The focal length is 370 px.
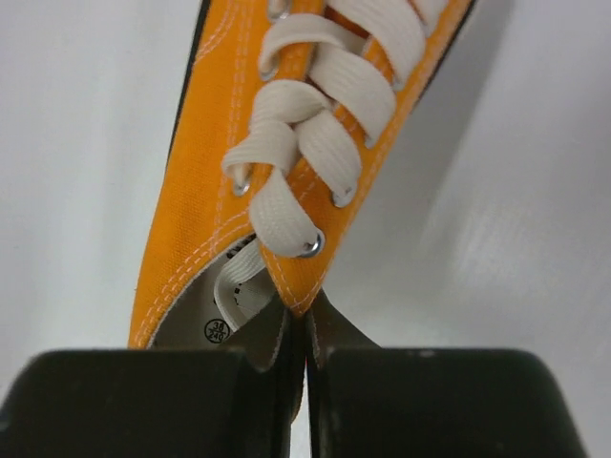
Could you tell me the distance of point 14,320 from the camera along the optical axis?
0.263 metres

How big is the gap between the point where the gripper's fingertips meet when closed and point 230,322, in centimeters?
3.2

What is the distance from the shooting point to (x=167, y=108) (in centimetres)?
18.7

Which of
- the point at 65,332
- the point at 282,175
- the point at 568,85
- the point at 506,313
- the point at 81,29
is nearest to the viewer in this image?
the point at 282,175

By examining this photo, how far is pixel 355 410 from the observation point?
33 millimetres

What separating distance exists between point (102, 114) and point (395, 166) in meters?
0.159

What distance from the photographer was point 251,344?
0.080 meters

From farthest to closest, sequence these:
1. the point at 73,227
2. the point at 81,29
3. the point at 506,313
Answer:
the point at 73,227
the point at 81,29
the point at 506,313

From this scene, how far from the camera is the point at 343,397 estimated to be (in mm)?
36

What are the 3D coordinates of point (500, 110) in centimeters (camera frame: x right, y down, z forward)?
(7.4, -4.5, 13.9)

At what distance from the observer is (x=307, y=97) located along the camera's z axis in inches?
4.34

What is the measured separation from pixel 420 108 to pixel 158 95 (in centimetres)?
12.7

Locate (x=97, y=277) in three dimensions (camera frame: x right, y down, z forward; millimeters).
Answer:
(-126, 29, 227)

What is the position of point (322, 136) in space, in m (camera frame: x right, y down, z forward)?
(0.005, -0.027, 0.108)

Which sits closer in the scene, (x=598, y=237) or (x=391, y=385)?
(x=391, y=385)

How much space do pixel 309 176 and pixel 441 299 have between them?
8.8cm

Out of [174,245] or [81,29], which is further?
[81,29]

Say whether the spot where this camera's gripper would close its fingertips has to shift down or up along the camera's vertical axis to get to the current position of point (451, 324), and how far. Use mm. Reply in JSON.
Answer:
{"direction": "down", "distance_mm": 20}

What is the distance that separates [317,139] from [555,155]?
0.303 ft

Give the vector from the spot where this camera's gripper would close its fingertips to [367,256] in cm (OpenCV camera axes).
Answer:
(3.0, -0.9, 1.8)

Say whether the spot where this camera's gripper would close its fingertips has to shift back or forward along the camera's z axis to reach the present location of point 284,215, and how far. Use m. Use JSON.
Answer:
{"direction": "back", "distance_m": 0.043}

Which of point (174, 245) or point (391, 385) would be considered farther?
point (174, 245)

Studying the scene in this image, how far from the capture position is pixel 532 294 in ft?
0.482

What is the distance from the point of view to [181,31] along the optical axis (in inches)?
6.93

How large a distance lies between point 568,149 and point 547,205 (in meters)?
0.021

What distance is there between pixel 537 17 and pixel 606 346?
125 mm

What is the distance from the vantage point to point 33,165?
227mm
